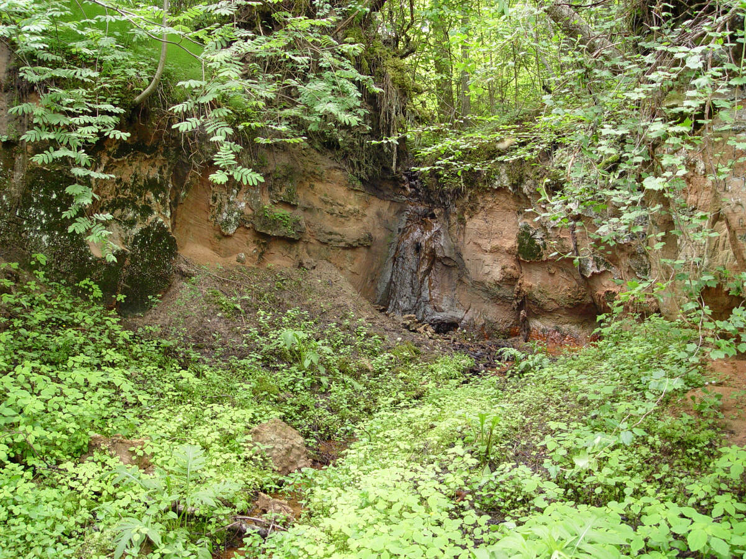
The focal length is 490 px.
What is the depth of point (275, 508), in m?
4.02
